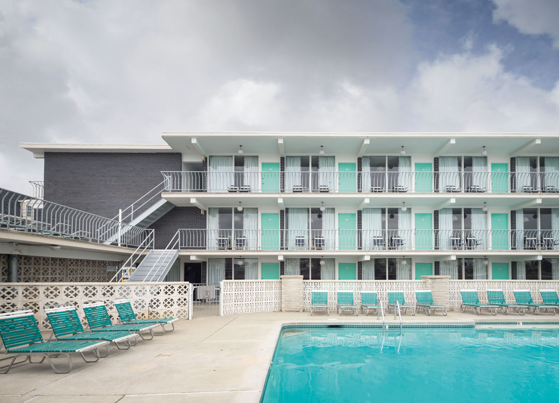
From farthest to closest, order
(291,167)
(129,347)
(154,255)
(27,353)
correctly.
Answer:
(291,167) > (154,255) > (129,347) > (27,353)

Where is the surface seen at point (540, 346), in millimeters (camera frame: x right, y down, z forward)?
(6794, 3771, 9586)

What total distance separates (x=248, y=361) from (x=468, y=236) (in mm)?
15896

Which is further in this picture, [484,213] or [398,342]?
[484,213]

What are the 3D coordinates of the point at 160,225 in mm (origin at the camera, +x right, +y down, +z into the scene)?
(-6057, 1209, 18703)

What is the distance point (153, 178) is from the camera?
18688mm

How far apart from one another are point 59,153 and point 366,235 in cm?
1604

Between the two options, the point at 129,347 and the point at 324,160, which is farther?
the point at 324,160

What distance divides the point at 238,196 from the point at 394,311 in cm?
822

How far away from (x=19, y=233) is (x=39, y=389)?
519cm

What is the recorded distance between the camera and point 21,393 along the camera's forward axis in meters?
4.84

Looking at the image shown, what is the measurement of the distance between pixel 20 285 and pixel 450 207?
18.1 meters

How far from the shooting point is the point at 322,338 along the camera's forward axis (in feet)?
33.9

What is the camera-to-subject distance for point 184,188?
60.1 ft

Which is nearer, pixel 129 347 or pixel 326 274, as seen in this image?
pixel 129 347

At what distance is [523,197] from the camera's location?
56.8ft

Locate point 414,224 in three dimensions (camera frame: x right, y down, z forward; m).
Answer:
(6.88, 1.19, 18.80)

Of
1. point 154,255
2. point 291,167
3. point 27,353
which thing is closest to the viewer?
point 27,353

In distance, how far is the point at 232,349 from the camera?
24.3 feet

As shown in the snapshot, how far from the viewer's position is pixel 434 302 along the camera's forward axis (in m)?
14.1

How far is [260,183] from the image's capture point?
18500mm

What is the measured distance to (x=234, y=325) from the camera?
1062 centimetres

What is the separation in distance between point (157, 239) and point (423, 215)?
13640 mm
